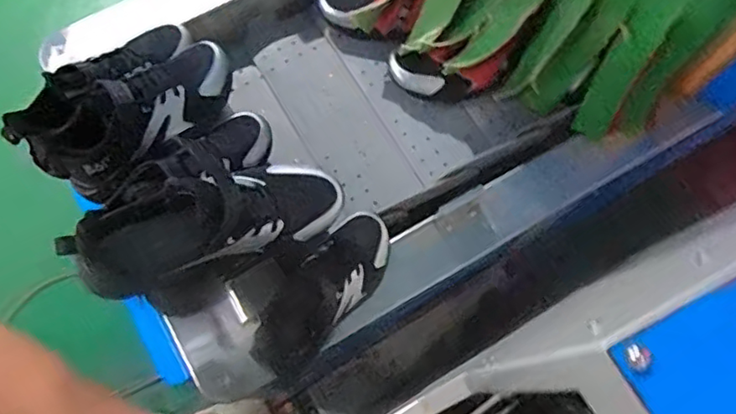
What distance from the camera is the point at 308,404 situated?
1324 mm

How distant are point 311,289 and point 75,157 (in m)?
0.33

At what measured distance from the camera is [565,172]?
0.86 meters

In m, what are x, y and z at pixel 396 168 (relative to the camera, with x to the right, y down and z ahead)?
(0.042, -0.057, 0.896)

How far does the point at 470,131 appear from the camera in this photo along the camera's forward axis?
3.043 ft

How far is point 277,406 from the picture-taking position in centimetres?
131.7

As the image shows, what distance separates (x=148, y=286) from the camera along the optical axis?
62.4 centimetres

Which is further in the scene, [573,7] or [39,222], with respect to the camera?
[39,222]

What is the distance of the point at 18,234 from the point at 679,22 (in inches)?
83.05

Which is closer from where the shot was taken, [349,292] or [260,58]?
[349,292]

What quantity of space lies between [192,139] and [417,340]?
750 mm

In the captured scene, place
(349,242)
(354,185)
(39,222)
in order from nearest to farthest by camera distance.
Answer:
(349,242) → (354,185) → (39,222)

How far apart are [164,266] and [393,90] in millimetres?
479

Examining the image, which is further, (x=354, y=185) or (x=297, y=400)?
(x=297, y=400)

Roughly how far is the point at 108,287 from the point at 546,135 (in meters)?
0.61

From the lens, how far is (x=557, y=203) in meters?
0.84

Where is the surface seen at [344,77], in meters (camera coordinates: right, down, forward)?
(-0.037, -0.210, 0.967)

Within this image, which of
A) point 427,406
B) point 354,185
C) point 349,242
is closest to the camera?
point 427,406

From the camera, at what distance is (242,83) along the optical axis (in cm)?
97.0

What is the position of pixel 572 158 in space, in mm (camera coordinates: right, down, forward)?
(295, -70, 863)

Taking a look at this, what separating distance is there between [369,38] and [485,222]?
1.202 ft

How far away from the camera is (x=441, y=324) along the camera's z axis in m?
1.32

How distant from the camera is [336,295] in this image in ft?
2.32
